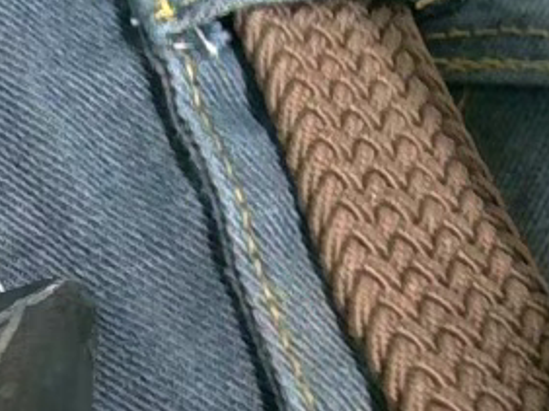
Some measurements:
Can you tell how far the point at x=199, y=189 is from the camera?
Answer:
Somewhere near 10.8 centimetres.
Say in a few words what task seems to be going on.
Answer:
Handling jeans or a belt
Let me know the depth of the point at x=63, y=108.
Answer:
Approximately 10.8 centimetres.
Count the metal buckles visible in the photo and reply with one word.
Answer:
Zero
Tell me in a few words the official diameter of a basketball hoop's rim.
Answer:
18 inches (about 46 cm)
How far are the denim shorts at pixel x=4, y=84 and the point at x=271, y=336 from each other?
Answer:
Straight line: 5.1 centimetres.
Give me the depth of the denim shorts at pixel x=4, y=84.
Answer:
Somewhere near 10.8 centimetres.
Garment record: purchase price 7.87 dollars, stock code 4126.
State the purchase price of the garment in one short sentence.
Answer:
The garment's purchase price is 7.87 dollars.
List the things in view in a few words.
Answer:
Blue denim, brown braided belt, dark gripper tip
